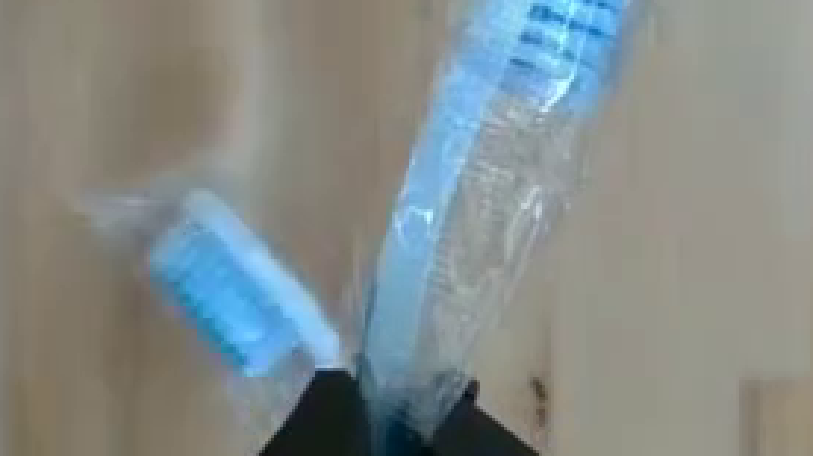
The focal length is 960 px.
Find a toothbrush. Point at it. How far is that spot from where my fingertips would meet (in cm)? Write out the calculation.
Where the fingertips would meet: pixel (384, 412), depth: about 10.9 cm
Toothbrush: pixel (228, 286), depth: about 16.5 cm
Ahead = object depth - fingertip depth = 16.5 - 10.9 = 5.6 cm
Right of the fingertips: about -2.1 cm
Down from the fingertips: about -1.2 cm
Total distance = sqrt(ahead^2 + right^2 + down^2) = sqrt(5.6^2 + (-2.1)^2 + (-1.2)^2) = 6.1 cm
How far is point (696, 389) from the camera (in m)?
0.203
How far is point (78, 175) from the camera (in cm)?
15.5
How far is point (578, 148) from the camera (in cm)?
18.8
